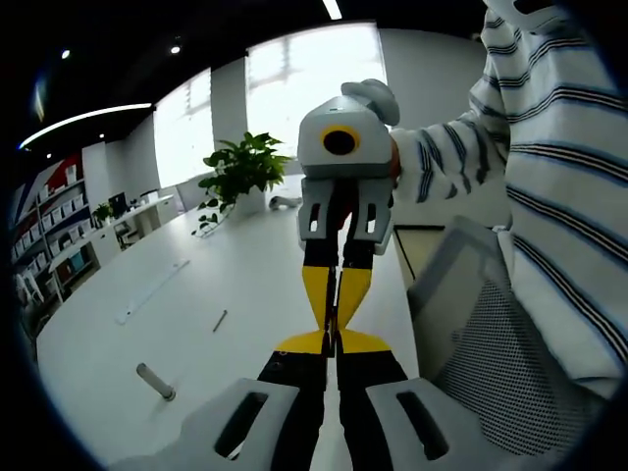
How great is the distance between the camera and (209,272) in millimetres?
451

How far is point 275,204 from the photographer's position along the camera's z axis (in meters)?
0.879

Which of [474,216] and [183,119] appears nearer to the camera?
[474,216]

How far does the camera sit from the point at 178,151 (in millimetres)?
2700

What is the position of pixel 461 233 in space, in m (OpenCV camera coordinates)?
(0.194, -0.010, 0.259)

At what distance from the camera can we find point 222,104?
2161 mm

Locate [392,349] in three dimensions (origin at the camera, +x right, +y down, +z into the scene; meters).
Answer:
(0.086, 0.146, 0.240)

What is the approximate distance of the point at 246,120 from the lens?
222.3cm

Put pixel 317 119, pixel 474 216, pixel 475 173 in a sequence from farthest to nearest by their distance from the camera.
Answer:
pixel 474 216, pixel 475 173, pixel 317 119

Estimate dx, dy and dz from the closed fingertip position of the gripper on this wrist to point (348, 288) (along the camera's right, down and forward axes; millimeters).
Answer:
(10, -24, 26)

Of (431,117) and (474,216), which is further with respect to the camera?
(474,216)

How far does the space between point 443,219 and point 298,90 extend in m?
2.326

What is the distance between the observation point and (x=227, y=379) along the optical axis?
20.3 cm

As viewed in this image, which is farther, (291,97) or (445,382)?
(291,97)

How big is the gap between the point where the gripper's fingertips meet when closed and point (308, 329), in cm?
19.1

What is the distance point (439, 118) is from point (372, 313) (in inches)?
92.56

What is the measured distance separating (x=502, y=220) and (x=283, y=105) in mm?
3118

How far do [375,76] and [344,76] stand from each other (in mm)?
356

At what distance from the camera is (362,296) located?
0.140 m

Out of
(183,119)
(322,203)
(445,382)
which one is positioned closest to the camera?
(322,203)

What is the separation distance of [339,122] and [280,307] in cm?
30.0

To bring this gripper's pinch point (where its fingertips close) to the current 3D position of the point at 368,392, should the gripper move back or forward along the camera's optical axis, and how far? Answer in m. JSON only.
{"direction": "back", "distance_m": 0.062}

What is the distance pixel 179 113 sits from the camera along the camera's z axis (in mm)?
2395

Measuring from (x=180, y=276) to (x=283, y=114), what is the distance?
2413mm

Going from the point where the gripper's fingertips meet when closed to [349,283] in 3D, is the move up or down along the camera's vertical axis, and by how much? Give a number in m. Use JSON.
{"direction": "up", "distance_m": 0.028}

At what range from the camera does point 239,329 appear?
11.37 inches

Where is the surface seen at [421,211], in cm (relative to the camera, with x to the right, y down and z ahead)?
(107.9, -33.1, 223.7)
